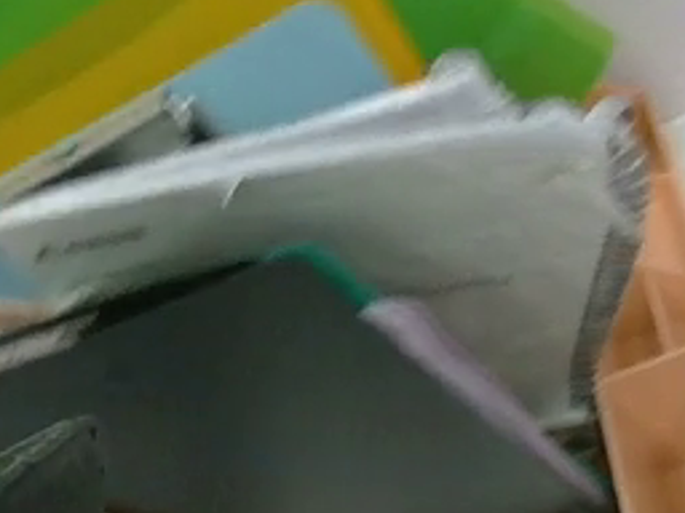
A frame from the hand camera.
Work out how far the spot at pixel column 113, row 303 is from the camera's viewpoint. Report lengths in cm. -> 29.2
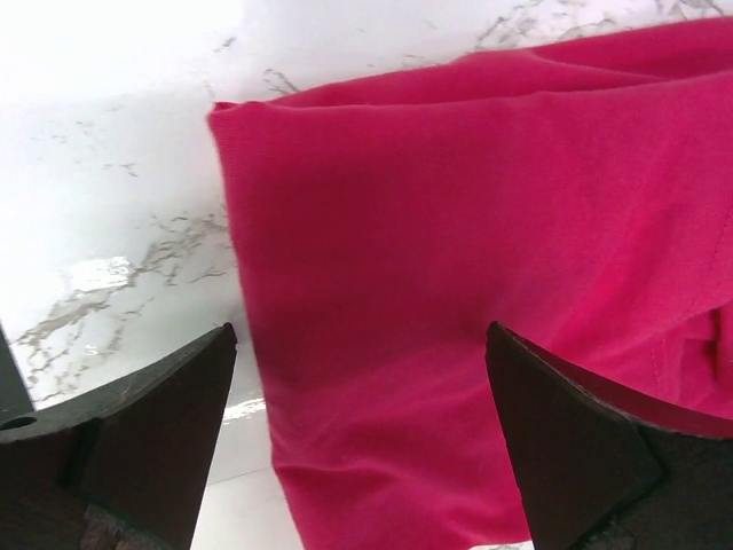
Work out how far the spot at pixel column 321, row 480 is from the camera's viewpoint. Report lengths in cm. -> 16.0
